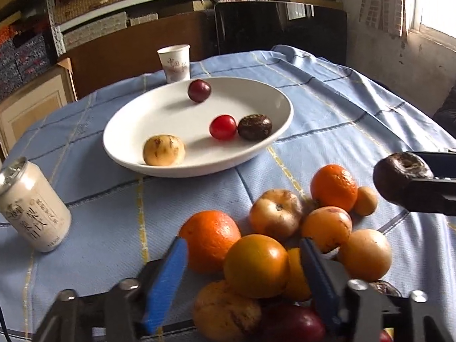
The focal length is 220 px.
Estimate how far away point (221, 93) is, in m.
0.365
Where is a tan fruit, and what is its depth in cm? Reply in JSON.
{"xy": [224, 315], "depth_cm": 11.2}
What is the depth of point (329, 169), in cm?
18.2
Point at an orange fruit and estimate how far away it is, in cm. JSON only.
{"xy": [210, 232], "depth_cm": 14.3}
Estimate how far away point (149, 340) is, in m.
0.123
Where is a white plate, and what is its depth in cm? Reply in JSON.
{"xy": [164, 110], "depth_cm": 34.0}
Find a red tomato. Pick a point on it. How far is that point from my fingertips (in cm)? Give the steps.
Where the fingertips would meet: at (242, 244), depth ≈ 13.1 cm
Red tomato: at (222, 128), depth ≈ 25.4 cm
Ahead = object depth - fingertip depth = 25.4 - 13.1 = 12.3 cm
Right of the fingertips ≈ -2.3 cm
Down from the fingertips ≈ -10.1 cm
Straight-line distance = √(ahead² + right² + down²) = √(12.3² + (-2.3)² + (-10.1)²) = 16.1 cm
